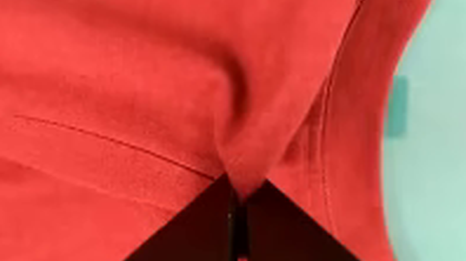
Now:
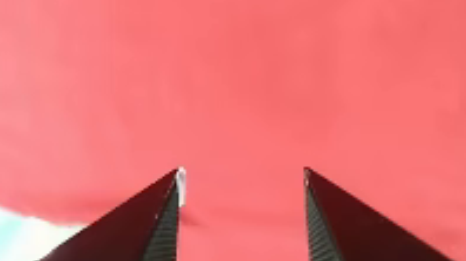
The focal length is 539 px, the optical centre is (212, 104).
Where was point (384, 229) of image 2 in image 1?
on the gripper
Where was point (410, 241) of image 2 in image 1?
on the gripper
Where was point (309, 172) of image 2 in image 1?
on the gripper
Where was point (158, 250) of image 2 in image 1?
on the gripper
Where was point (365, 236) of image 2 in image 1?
on the gripper
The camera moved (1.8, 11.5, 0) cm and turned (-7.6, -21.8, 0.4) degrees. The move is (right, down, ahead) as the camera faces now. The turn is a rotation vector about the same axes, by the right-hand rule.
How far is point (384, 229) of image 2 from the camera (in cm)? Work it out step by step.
Match in image 1: it moves with the camera, so can't triangulate
Estimated depth: about 12.1 cm
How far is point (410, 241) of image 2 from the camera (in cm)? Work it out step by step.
Match in image 1: it moves with the camera, so can't triangulate
Estimated depth: about 11.5 cm
